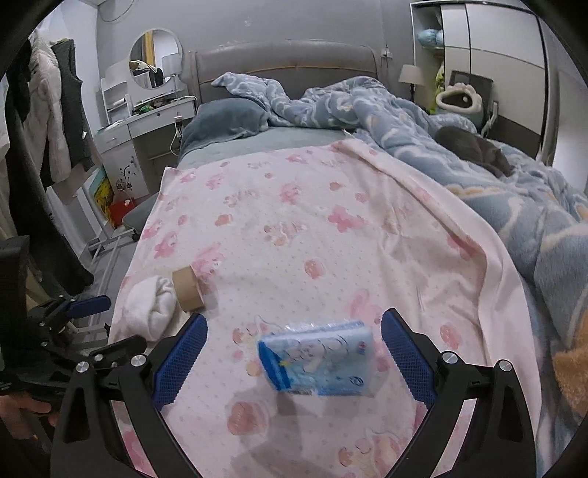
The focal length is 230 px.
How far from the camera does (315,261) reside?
0.833ft

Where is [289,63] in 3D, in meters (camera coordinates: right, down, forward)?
(-0.033, -1.327, 1.231)

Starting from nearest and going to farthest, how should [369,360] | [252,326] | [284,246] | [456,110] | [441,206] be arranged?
[369,360] → [252,326] → [441,206] → [284,246] → [456,110]

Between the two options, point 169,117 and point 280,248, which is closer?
point 280,248

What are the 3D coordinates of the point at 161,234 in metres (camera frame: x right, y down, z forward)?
(-0.222, -0.022, 0.333)

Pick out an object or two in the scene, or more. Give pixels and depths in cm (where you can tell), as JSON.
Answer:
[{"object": "white wad", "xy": [154, 307], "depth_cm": 18.1}, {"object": "pillow", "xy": [224, 120], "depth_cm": 81.6}, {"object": "tape ring", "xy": [187, 289]}, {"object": "rumpled blue duvet", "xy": [429, 157], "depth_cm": 29.8}, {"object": "blue tissue pack", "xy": [320, 359], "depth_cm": 13.1}, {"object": "dresser", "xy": [147, 136], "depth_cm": 126.8}]

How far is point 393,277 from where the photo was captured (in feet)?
0.66

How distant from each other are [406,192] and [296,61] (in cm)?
160.9

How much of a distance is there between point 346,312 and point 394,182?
0.20 meters

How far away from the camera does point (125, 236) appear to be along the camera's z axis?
3.531ft

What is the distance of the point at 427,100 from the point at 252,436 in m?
2.70

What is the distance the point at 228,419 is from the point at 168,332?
10.7cm

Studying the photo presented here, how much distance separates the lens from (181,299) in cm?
18.7

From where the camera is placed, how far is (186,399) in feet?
0.45

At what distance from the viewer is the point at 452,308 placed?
18.4 cm

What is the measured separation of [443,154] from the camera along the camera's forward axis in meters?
0.32

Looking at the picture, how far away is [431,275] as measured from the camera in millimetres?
215

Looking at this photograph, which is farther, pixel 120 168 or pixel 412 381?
pixel 120 168
